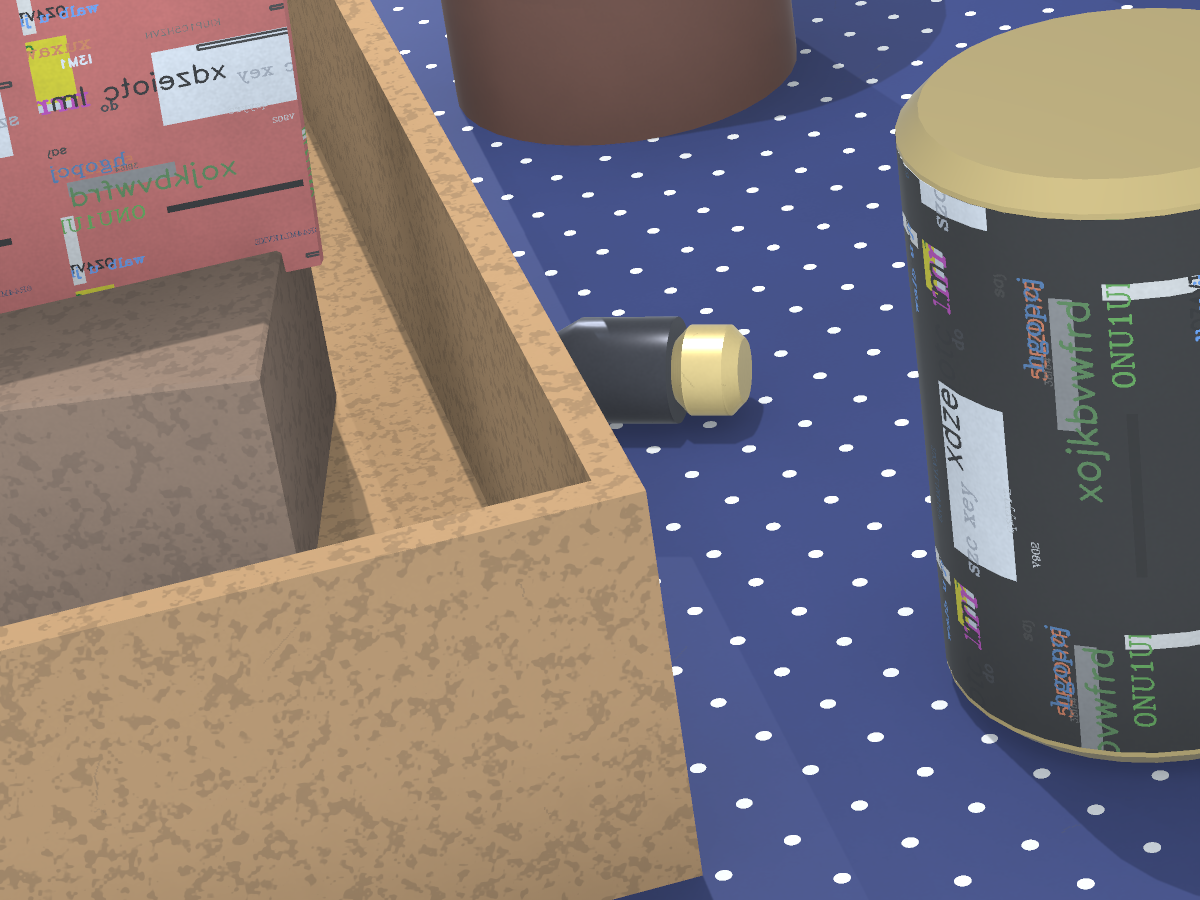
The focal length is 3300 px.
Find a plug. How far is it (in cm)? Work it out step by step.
Pixel: (660, 367)
Edge pixels: (654, 317), (654, 423)
Size in the image = 423 - 317 = 106 px
Real size ≈ 2.2 cm
Depth = focal length · real size / size in the image = 3300 · 2.2 / 106 = 68.5 cm
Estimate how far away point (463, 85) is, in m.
0.83
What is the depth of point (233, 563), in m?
0.62
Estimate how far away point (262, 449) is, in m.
0.61
